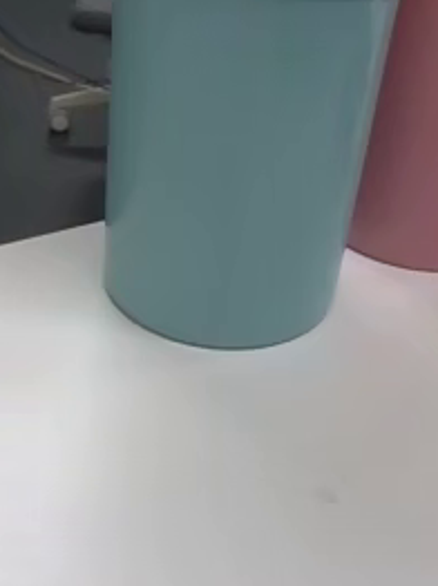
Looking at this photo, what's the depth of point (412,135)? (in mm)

510 millimetres

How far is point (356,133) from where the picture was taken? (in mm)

425 millimetres

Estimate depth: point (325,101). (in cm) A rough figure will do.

39 centimetres

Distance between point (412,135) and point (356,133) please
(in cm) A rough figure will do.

10 centimetres

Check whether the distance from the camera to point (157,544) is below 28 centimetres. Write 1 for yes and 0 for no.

0

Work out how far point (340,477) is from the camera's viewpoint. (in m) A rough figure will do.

0.41 metres

